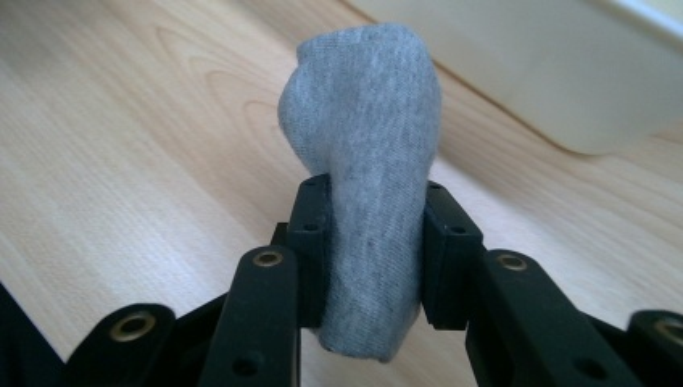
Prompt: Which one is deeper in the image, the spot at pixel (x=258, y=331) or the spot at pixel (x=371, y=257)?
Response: the spot at pixel (x=371, y=257)

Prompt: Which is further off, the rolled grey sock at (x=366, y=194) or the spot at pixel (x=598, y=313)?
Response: the spot at pixel (x=598, y=313)

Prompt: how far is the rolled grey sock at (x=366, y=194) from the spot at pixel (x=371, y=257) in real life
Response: 1.5 centimetres

